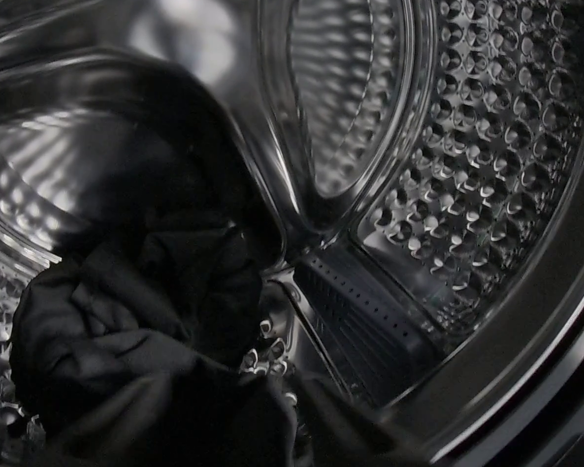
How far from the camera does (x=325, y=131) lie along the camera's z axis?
0.24 metres

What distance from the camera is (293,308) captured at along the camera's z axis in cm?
27.0

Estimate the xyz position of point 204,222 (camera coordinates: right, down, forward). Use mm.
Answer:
(-78, -11, 221)

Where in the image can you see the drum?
(501, 109)

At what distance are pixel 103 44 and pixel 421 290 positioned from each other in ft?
1.06

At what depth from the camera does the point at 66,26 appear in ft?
0.30

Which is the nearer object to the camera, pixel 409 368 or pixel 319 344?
pixel 409 368

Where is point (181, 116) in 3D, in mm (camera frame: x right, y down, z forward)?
(-76, -86, 163)

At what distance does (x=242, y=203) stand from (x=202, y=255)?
0.199ft

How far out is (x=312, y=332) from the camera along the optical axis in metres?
0.24

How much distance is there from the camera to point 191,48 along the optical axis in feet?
0.46

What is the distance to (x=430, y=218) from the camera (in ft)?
0.83

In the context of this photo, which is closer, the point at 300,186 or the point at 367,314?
the point at 367,314

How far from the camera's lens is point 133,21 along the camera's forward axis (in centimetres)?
11.2

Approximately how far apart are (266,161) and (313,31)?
0.389 feet

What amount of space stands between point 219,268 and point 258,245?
6.8cm

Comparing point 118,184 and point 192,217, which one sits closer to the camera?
point 118,184

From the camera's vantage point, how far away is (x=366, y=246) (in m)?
0.29
